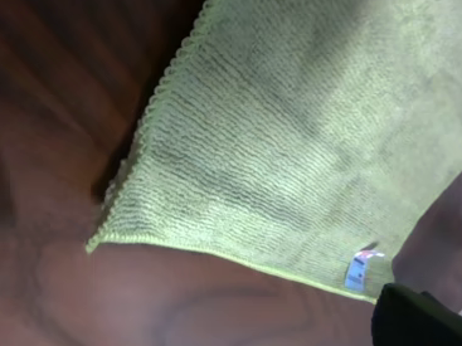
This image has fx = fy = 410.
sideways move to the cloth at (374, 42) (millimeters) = right: 81
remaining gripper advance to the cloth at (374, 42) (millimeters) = 98
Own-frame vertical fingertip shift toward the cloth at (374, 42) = up
